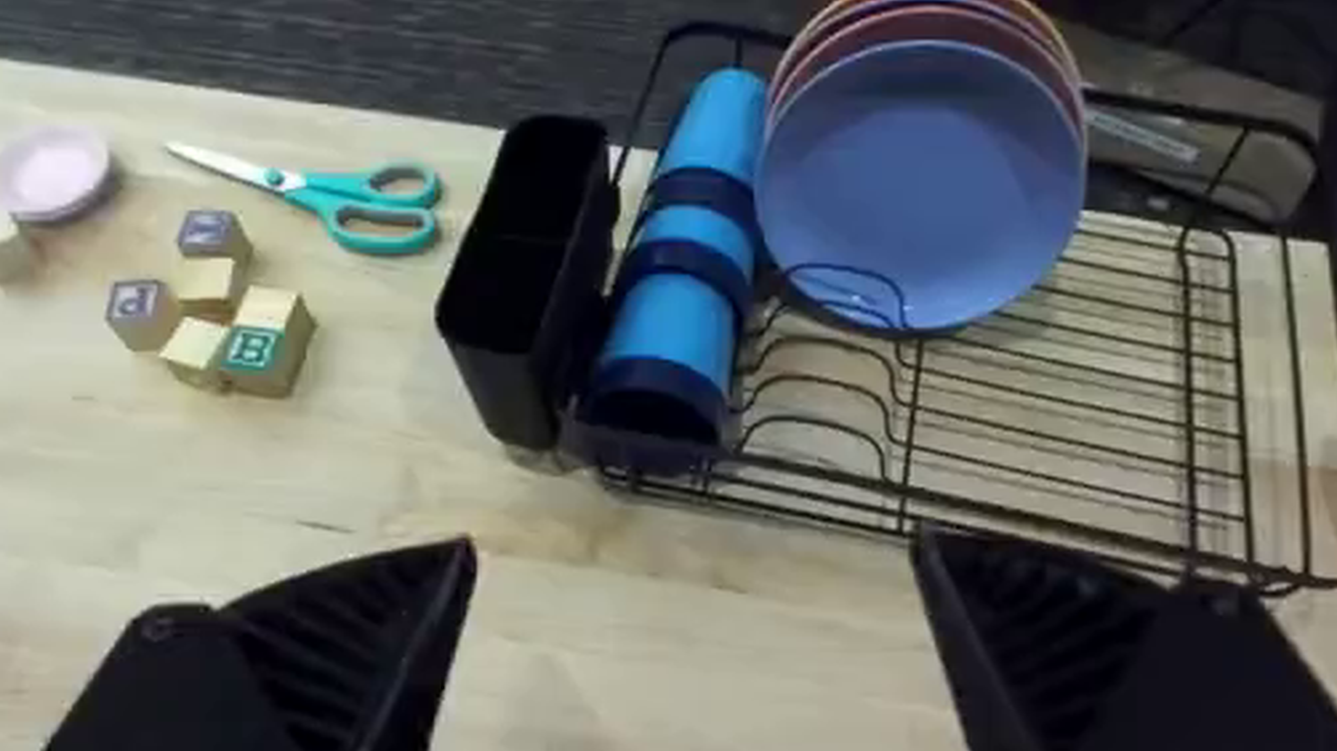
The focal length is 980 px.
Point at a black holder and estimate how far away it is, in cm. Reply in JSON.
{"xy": [515, 278], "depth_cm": 51.9}
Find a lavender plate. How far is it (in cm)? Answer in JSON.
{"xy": [922, 171], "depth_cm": 53.9}
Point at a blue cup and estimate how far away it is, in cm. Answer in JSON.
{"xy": [683, 251], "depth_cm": 52.6}
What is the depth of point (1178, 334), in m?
0.621
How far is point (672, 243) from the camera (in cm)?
52.8
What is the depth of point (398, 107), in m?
1.934
